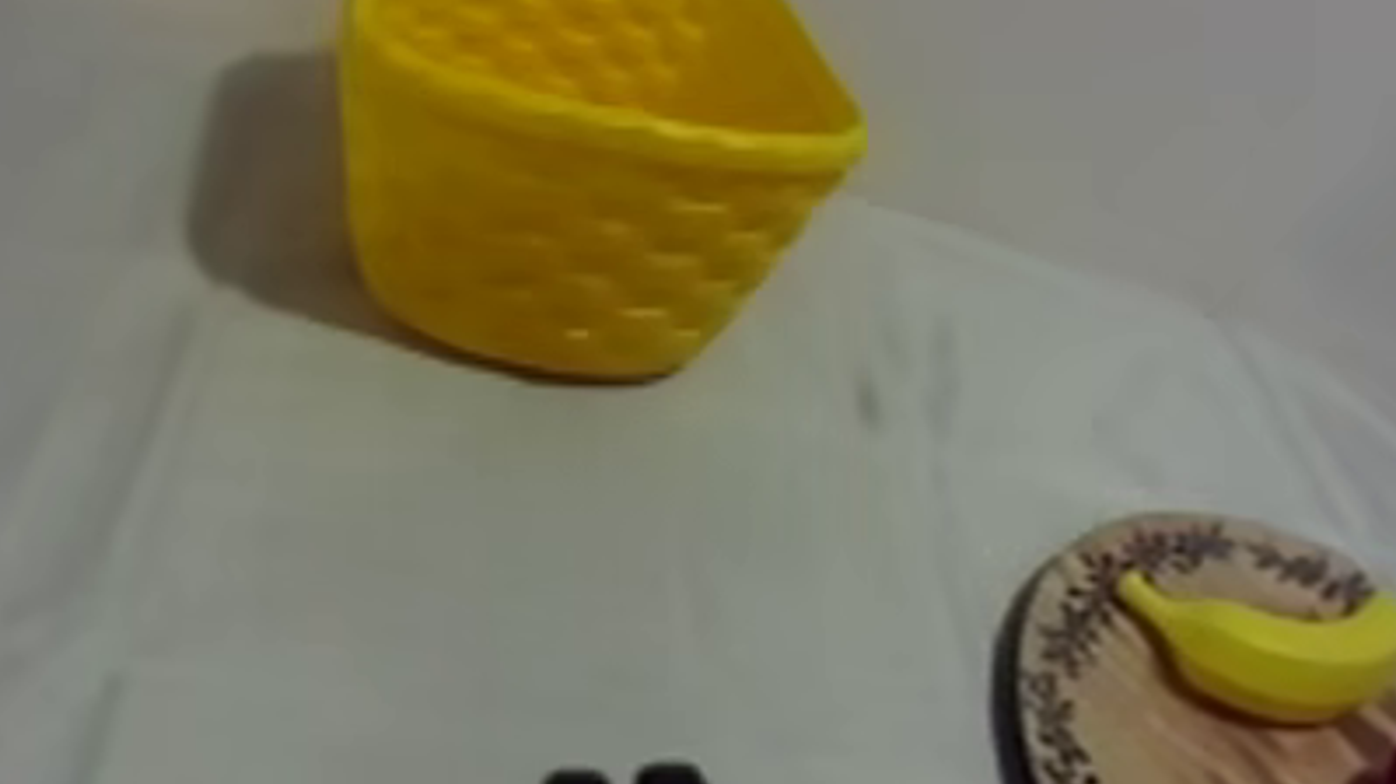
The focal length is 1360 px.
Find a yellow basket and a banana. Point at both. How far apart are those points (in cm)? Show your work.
Yellow basket: pixel (607, 155), depth: about 41.5 cm
Banana: pixel (1292, 673), depth: about 44.7 cm
Offset in the image plane: about 30.4 cm
Depth offset = 44.7 - 41.5 = 3.2 cm
Total distance = sqrt(offset in the image plane^2 + depth offset^2) = sqrt(30.4^2 + 3.2^2) = 30.6 cm
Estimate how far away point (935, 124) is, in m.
0.680
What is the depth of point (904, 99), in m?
0.673
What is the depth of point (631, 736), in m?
0.380
